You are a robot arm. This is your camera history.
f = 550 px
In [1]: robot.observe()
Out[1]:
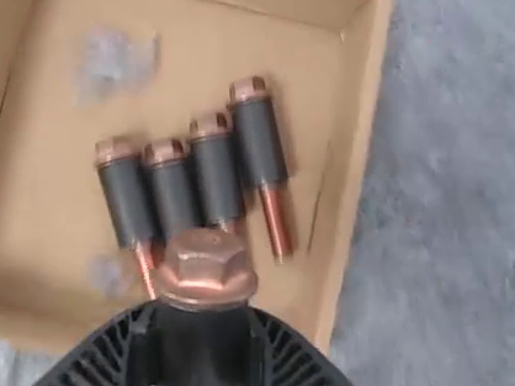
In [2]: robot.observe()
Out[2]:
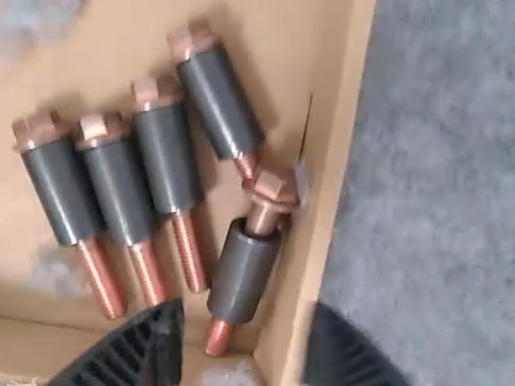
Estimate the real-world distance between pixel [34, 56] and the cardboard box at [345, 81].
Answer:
10.9 cm.
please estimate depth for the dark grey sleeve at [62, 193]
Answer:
18.6 cm.
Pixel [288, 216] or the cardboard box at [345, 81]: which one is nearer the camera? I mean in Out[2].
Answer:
The cardboard box at [345, 81].
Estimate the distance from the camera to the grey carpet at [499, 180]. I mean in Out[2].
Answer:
20.8 cm.
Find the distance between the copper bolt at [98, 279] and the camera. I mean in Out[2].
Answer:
19.7 cm.
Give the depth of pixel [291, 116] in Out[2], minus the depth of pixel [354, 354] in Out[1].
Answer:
-3.5 cm.
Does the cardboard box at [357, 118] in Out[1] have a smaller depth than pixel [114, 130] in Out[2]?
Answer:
No.
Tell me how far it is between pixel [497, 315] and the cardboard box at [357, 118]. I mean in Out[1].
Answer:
10.9 cm.
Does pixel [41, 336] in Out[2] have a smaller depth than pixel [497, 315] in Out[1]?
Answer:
Yes.
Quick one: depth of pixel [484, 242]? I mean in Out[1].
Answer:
25.5 cm.
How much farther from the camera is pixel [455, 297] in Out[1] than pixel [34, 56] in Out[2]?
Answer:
5.4 cm.
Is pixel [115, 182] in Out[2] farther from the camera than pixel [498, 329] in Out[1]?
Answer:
No.
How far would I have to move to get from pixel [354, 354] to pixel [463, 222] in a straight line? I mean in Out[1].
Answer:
7.9 cm.
